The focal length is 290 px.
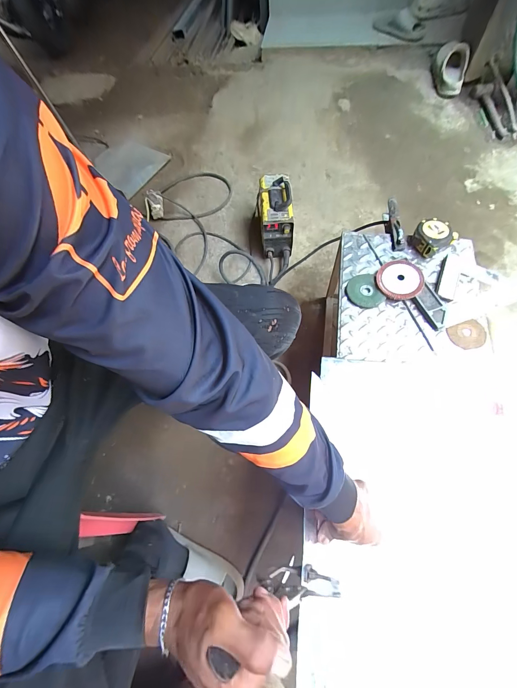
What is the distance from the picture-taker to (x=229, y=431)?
279 millimetres

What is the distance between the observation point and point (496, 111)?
1.36 meters

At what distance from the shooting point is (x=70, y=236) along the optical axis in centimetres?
13.5

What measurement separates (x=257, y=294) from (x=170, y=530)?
66.3cm

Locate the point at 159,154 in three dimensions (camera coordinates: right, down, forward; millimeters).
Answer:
(-432, -832, 1279)

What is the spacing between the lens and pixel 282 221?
0.93m

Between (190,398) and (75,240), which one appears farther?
(190,398)

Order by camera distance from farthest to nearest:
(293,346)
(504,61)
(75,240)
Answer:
(504,61), (293,346), (75,240)

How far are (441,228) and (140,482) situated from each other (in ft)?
3.23

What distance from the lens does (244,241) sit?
43.64 inches

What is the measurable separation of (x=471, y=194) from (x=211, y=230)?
1.05 meters

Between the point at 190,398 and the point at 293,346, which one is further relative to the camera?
the point at 293,346

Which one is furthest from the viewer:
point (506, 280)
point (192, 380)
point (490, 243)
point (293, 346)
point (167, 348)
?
point (490, 243)

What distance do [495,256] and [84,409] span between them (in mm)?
1292

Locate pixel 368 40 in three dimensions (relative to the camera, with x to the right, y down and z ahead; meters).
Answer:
(0.526, -1.448, 1.392)

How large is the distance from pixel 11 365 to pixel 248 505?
701mm

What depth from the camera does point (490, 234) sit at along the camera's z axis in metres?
1.07

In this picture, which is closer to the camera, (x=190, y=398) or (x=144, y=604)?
(x=190, y=398)

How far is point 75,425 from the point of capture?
1.226 feet

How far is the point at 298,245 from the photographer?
1091mm

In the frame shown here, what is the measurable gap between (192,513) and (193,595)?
56.5 cm

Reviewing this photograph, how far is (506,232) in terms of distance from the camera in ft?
3.48

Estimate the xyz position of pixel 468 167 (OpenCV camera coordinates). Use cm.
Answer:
(86.4, -72.7, 120.5)
